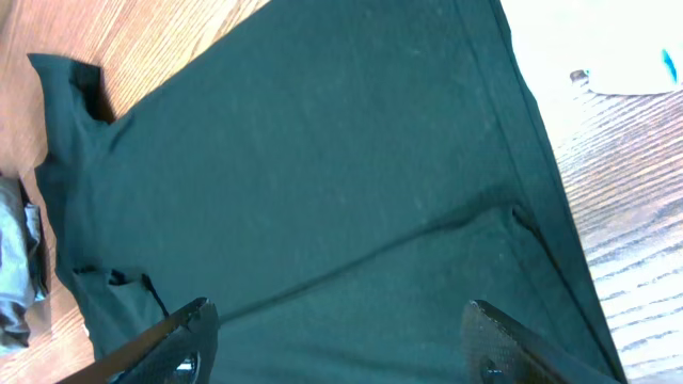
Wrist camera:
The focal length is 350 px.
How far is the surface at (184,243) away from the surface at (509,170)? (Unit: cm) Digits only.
32.1
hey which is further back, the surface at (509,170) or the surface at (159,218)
surface at (159,218)
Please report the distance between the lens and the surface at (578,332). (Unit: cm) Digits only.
21.2
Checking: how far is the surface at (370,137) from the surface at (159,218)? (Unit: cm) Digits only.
26.8
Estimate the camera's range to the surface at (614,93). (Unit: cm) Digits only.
18.5
